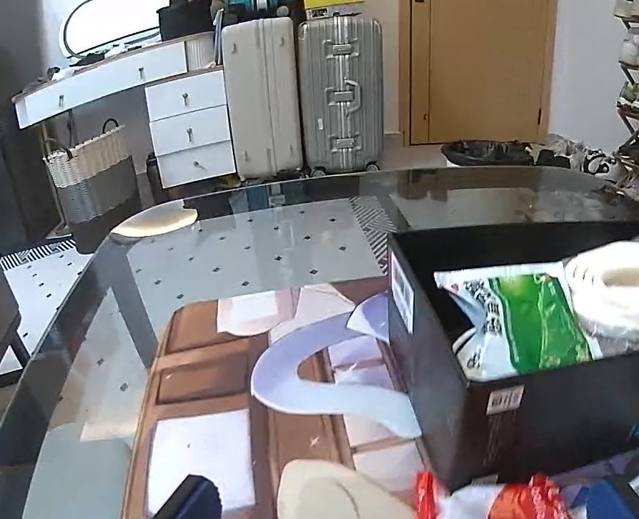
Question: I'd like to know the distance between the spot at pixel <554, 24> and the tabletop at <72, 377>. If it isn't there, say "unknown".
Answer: 277.5 centimeters

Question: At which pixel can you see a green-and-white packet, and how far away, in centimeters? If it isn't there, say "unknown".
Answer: <522, 323>, 17.6 centimeters

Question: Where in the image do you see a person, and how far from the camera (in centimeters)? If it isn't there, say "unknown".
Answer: unknown

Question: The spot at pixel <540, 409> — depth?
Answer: 13.3 centimeters

